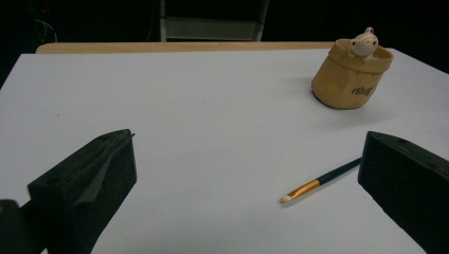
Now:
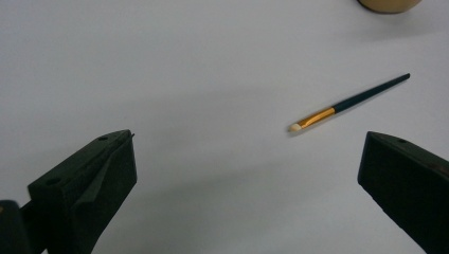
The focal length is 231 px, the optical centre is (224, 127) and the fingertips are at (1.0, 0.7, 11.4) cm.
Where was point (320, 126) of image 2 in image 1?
[309, 197]
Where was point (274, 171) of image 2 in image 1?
[272, 241]
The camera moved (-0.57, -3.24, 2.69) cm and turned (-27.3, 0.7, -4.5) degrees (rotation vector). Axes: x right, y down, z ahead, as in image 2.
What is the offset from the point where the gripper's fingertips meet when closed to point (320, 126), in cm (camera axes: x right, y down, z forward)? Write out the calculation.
In image 1: (309, 197)
Lens distortion: small
Without the rotation = (309, 197) rotated by (27.3, -0.7, 4.5) degrees = (302, 91)
Disparity in y = 91 - 126 = -35 px
Pixels from centre = 91 - 127 = -36 px
Depth = (focal length * move down - pixels from centre * move ahead) / disparity = (231 * (-3.24) - (-36) * 2.69) / (-35) = (-748.44 - (-96.84)) / (-35) = -651.6 / (-35) = 18.6 cm
Right of the camera = (x - centre x) * depth / focal length = (320 - 224) * 18.6 / 231 = 7.7 cm
Down from the camera = (y - centre y) * depth / focal length = (126 - 127) * 18.6 / 231 = -0.1 cm
Offset = (right, down, depth) - fingertips = (7.7, -0.1, 18.6) - (1.0, 0.7, 11.4) = (6.7, -0.8, 7.2) cm
Between the fingers? no
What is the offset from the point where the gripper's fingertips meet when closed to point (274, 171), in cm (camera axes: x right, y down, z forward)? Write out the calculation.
In image 1: (272, 241)
Lens distortion: small
Without the rotation = (272, 241) rotated by (27.3, -0.7, 4.5) degrees = (260, 126)
Disparity in y = 126 - 171 = -45 px
Pixels from centre = 126 - 127 = -1 px
Depth = (focal length * move down - pixels from centre * move ahead) / disparity = (231 * (-3.24) - (-1) * 2.69) / (-45) = (-748.44 - (-2.69)) / (-45) = -745.75 / (-45) = 16.6 cm
Right of the camera = (x - centre x) * depth / focal length = (274 - 224) * 16.6 / 231 = 3.6 cm
Down from the camera = (y - centre y) * depth / focal length = (171 - 127) * 16.6 / 231 = 3.2 cm
Offset = (right, down, depth) - fingertips = (3.6, 3.2, 16.6) - (1.0, 0.7, 11.4) = (2.6, 2.5, 5.2) cm
Between the fingers? no
